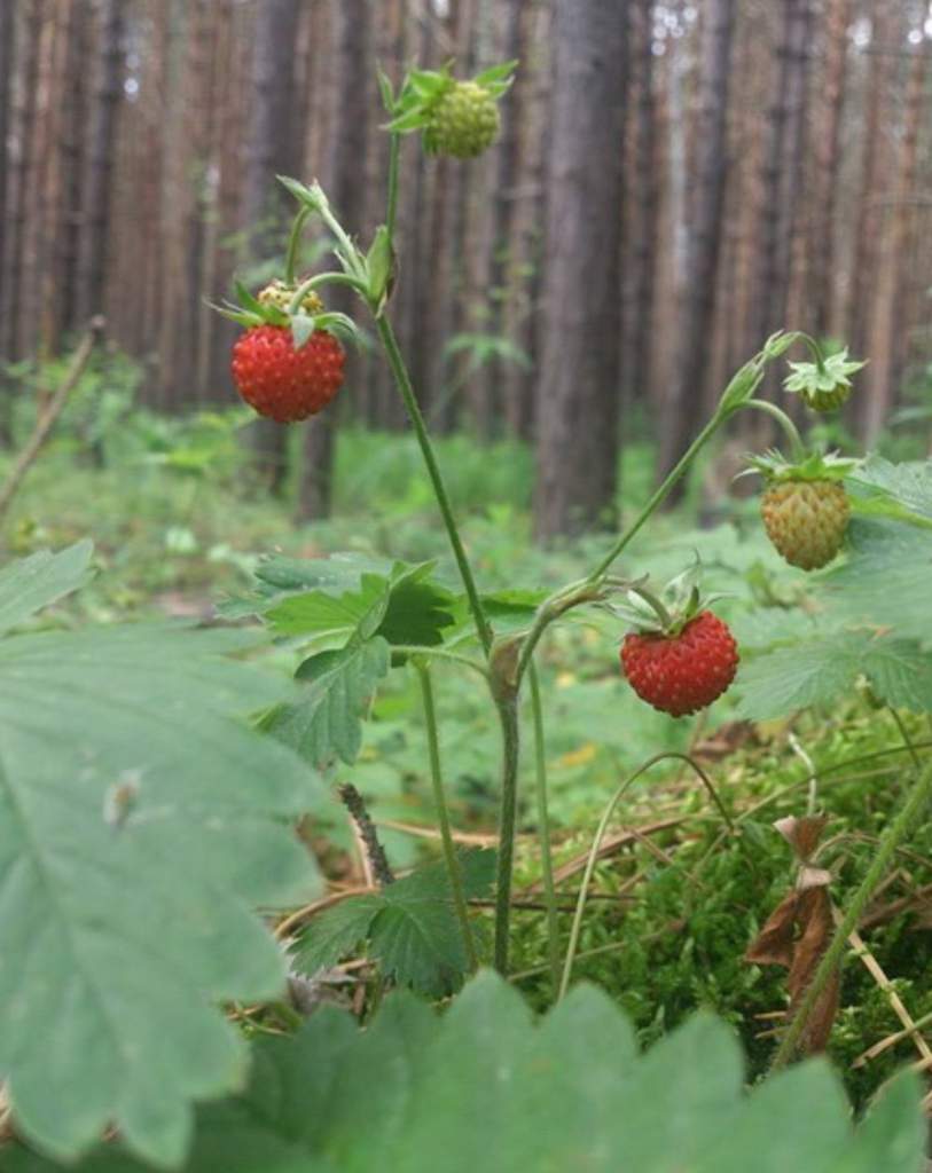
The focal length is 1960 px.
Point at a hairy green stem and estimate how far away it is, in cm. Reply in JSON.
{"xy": [435, 477], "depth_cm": 23.3}
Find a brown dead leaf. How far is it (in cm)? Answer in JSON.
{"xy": [800, 951], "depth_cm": 25.0}
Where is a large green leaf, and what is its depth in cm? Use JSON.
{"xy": [401, 926], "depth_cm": 24.6}
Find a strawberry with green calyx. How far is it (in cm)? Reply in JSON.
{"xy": [676, 646], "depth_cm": 24.0}
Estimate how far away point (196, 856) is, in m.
0.180
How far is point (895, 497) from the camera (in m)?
0.235
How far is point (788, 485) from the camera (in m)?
0.239
